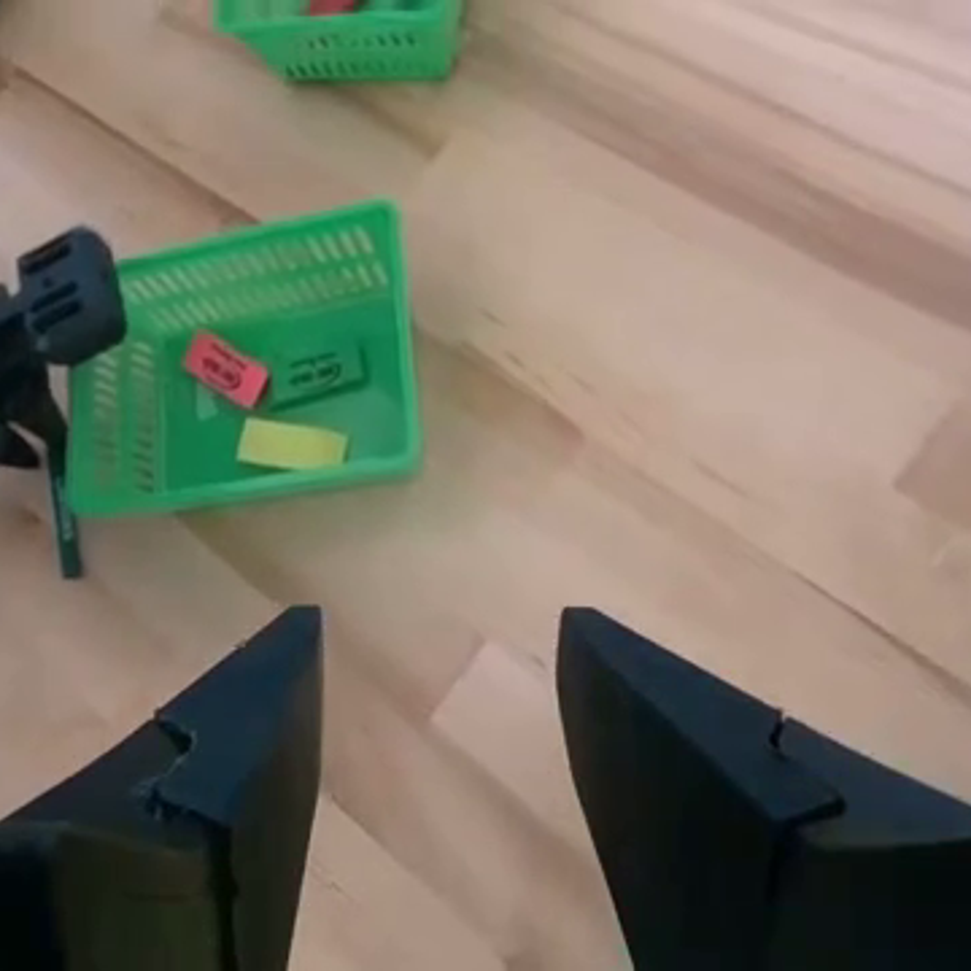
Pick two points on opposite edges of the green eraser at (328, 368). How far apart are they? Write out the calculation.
Real span: about 4.5 cm
Edges: (271, 384), (362, 359)
Span in pixels = sqrt((362 - 271)^2 + (384 - 359)^2) = 94 px
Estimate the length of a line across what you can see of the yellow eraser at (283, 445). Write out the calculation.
Real span: about 5.1 cm
Edges: (240, 439), (346, 455)
Span in pixels = sqrt((346 - 240)^2 + (455 - 439)^2) = 107 px
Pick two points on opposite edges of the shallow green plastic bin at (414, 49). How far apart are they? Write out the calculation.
Real span: about 10.2 cm
Edges: (241, 40), (457, 40)
Span in pixels = 457 - 241 = 216 px
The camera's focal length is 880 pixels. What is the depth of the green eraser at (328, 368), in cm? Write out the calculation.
Distance from the camera = focal length * real span / span in pixels = 880 * 4.5 / 94 = 42.1 cm
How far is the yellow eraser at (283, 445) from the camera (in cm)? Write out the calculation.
Distance from the camera = focal length * real span / span in pixels = 880 * 5.1 / 107 = 41.9 cm
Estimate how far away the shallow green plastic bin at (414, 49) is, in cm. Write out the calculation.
Distance from the camera = focal length * real span / span in pixels = 880 * 10.2 / 216 = 41.6 cm
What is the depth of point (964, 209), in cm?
34.0
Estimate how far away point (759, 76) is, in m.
0.38
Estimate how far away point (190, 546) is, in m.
0.41
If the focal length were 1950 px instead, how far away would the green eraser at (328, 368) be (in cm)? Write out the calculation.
Distance from the camera = focal length * real span / span in pixels = 1950 * 4.5 / 94 = 93.4 cm
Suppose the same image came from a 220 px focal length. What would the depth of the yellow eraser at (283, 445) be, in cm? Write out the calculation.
Distance from the camera = focal length * real span / span in pixels = 220 * 5.1 / 107 = 10.5 cm
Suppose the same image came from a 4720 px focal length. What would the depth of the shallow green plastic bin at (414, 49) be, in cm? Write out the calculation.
Distance from the camera = focal length * real span / span in pixels = 4720 * 10.2 / 216 = 222.9 cm
